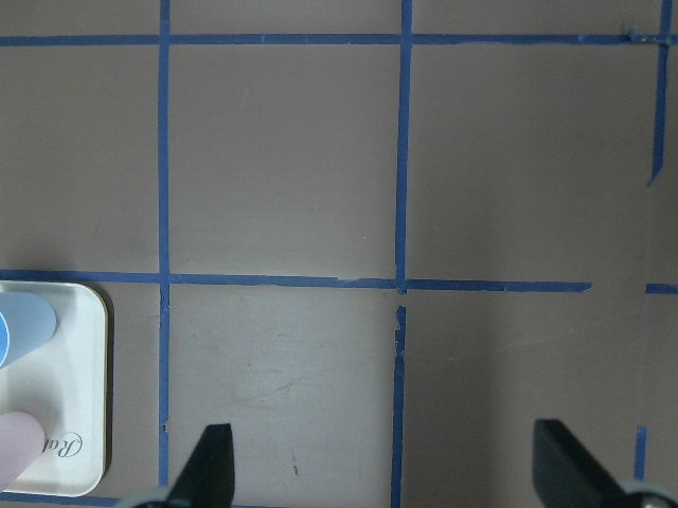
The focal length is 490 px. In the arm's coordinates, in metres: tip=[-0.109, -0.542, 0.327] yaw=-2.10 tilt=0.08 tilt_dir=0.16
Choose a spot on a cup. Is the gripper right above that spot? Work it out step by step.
Cup: pixel (27, 314)
Where the gripper would land: (372, 298)
Gap right in the image ≈ -0.324 m
Gap up in the image ≈ -0.006 m
Image right, in the arm's axes = (cos(yaw), sin(yaw)) = (cos(-2.10), sin(-2.10)) = (-0.505, -0.863)
Image up, in the arm's axes = (-sin(yaw), cos(yaw)) = (0.863, -0.505)
Move = gap right · image right + gap up · image up = -0.324 · (-0.505, -0.863) + (-0.006) · (0.863, -0.505) = (0.158, 0.283) m
Goal = tip + move = (-0.109, -0.542) + (0.158, 0.283) = (0.049, -0.259) m
Length of the move = √(0.158² + 0.283²) = 0.324 m
Lined up (within 0.02 m)? 0.324 ≥ 0.02, so no
